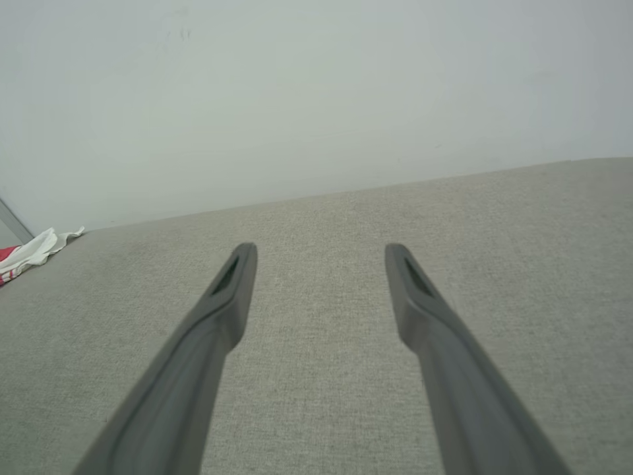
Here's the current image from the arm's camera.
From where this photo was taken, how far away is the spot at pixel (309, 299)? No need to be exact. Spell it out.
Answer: Eleven inches.
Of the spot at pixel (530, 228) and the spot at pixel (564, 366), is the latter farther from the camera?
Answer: Nope.
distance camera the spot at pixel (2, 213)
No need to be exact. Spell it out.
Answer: Thirty-one inches.
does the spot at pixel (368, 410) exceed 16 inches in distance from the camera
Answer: Nope.
